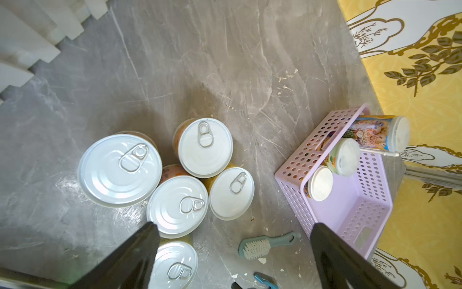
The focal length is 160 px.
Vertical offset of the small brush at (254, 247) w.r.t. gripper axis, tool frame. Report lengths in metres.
down 0.242m

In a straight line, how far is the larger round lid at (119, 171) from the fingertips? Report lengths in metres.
0.143m

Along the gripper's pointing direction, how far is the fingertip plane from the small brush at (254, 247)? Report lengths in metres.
0.138m

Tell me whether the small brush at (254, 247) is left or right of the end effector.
right

